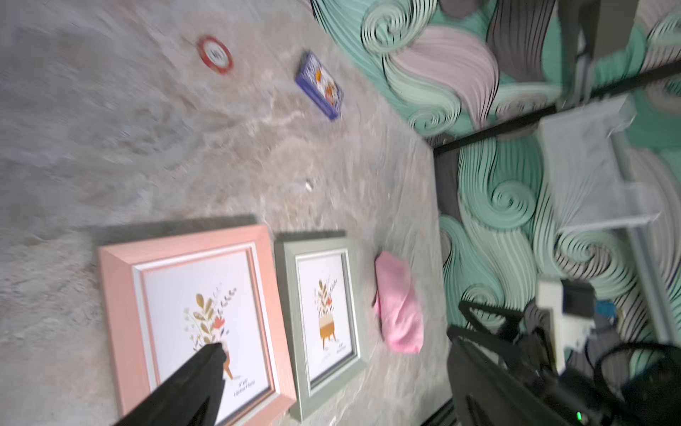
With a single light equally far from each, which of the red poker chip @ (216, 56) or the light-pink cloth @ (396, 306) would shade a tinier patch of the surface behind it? the red poker chip
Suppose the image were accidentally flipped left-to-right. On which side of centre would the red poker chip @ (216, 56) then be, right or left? right
